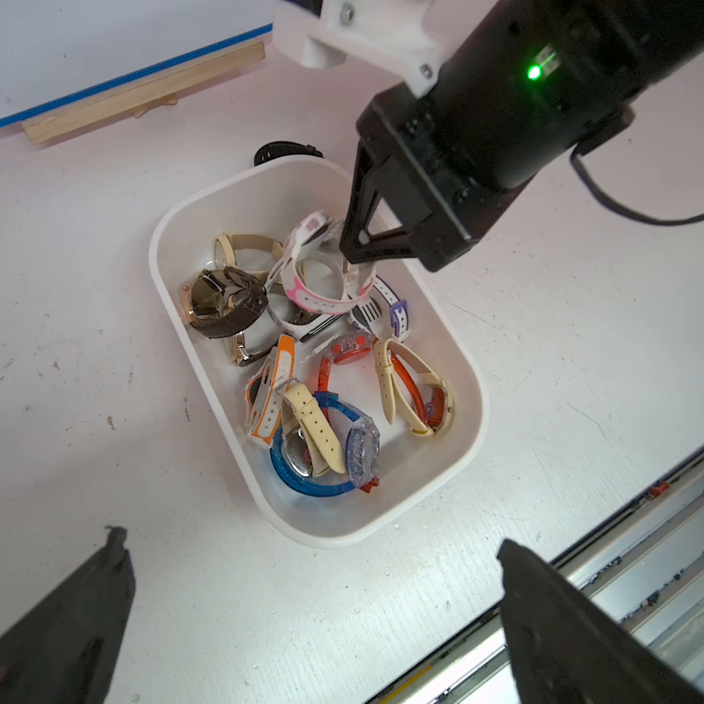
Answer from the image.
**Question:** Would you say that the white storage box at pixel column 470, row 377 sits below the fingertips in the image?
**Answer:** Nope.

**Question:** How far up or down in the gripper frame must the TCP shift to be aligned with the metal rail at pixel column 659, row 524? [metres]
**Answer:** 0.160 metres down.

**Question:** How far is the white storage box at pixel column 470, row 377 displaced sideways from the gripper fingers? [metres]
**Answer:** 0.106 metres to the right.

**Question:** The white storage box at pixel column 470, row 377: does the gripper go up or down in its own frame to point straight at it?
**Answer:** Down.

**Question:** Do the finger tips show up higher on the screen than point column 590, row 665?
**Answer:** Yep.

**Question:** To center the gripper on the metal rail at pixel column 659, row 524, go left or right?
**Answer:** Right.

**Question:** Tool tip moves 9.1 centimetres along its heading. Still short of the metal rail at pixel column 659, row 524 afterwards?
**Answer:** Yep.

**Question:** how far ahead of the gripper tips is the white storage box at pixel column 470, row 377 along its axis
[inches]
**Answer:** 6.4 inches.

